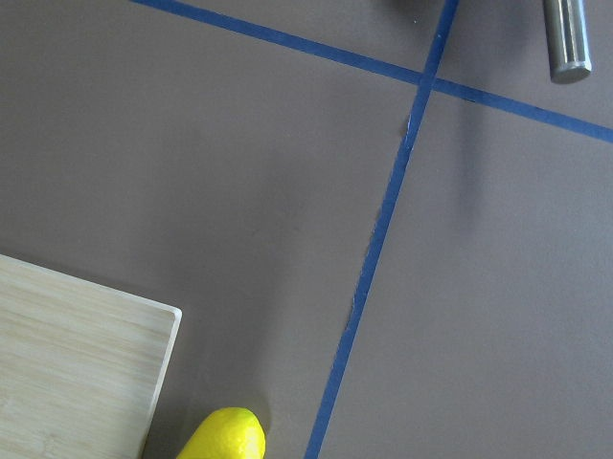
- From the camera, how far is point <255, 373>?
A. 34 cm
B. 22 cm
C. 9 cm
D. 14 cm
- A
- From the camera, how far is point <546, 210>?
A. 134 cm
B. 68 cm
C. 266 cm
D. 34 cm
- D
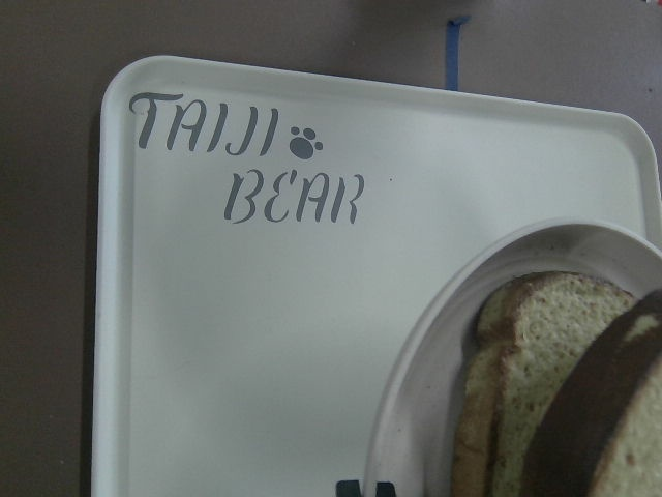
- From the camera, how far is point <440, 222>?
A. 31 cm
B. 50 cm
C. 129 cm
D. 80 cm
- A
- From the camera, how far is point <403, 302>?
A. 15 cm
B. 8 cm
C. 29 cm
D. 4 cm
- C
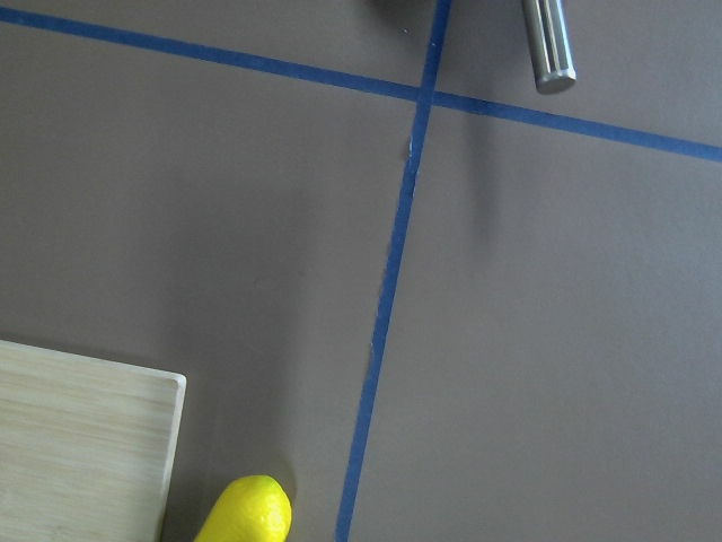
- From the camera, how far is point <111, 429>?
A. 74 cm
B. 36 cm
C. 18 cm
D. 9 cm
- B
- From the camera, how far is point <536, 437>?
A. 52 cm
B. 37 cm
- B
